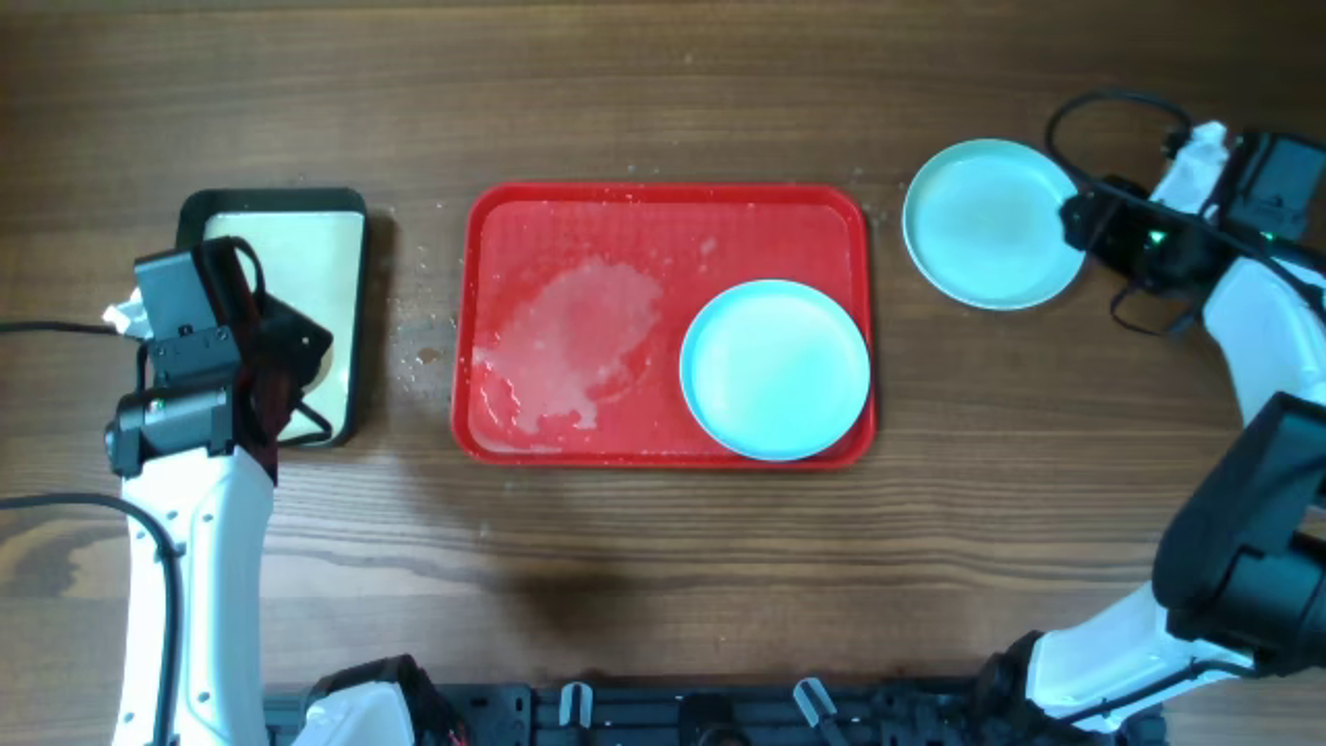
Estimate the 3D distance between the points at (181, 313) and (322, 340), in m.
0.145
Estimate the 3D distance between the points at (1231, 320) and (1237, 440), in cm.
14.4
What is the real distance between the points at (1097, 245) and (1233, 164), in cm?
11.8
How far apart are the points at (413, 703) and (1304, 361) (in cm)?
61.2
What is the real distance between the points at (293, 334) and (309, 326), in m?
0.013
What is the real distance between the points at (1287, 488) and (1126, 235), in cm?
37.9
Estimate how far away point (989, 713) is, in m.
0.725
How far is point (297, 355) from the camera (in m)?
0.693
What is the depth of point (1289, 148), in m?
0.651
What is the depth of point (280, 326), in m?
0.687
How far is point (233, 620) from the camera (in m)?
0.457
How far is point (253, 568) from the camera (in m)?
0.497
